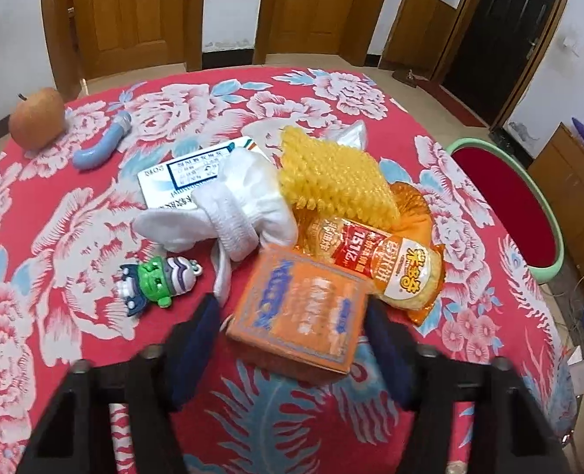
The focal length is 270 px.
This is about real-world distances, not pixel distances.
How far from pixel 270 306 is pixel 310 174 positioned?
69 mm

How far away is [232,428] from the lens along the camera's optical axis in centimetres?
10.4

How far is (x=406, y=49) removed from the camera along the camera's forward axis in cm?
184.8

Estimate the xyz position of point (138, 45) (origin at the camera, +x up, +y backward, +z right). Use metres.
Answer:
(1.277, -1.236, -1.038)

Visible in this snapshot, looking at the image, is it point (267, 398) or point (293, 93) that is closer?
point (267, 398)

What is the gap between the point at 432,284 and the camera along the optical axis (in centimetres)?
13.9

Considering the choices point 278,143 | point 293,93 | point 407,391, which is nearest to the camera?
point 407,391

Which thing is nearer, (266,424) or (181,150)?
(266,424)

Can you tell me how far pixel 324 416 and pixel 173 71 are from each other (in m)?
1.90

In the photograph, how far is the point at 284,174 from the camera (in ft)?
0.43

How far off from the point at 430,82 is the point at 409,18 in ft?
2.59

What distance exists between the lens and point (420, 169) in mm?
242

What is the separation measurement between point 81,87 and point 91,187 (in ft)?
6.37

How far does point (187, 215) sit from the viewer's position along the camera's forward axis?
117 mm

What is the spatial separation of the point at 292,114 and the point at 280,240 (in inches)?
6.81

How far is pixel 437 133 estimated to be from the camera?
1456 mm

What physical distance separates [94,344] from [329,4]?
2389 millimetres

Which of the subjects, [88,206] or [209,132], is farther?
[209,132]

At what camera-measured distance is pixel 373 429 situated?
11.2 centimetres

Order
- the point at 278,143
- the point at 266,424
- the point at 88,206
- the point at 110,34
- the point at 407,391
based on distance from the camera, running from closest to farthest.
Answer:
1. the point at 407,391
2. the point at 266,424
3. the point at 88,206
4. the point at 278,143
5. the point at 110,34

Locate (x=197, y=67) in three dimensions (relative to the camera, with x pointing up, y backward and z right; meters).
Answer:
(1.093, -1.416, -0.618)

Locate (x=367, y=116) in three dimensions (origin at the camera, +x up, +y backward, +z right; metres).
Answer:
(0.141, -0.284, 0.089)

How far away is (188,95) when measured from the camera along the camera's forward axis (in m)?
0.26
